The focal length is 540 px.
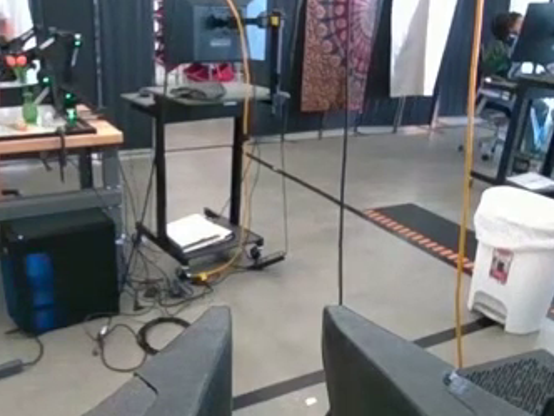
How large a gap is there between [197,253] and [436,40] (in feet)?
12.747

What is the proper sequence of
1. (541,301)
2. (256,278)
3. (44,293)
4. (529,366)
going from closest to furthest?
(529,366), (44,293), (541,301), (256,278)

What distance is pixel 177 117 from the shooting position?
260.7 cm

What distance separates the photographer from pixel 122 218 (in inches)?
100.63

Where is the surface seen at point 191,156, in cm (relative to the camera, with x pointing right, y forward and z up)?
(-78.2, 484.9, 45.9)

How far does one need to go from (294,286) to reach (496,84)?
2.479 metres

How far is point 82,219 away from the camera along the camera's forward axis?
2.328 metres

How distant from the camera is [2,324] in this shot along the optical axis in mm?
2352

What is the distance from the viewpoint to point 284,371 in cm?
220.6

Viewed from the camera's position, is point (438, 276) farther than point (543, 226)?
Yes

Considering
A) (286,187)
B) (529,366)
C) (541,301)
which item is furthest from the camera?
(286,187)

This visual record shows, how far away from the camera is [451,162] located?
17.441ft

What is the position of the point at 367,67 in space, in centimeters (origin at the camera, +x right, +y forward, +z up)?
(89.2, 561.4, 139.5)

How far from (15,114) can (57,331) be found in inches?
44.25

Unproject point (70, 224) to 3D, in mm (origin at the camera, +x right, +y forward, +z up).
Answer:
(-894, 2269, -72)

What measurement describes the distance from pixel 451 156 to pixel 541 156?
87.4cm

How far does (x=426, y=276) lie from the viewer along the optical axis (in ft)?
10.270

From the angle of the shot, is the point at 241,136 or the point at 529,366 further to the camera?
the point at 241,136

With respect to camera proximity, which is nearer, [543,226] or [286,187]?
[543,226]

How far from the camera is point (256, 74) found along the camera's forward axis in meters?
2.845

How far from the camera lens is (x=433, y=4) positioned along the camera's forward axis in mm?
5499

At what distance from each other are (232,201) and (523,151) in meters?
2.935

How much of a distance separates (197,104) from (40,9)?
2216mm
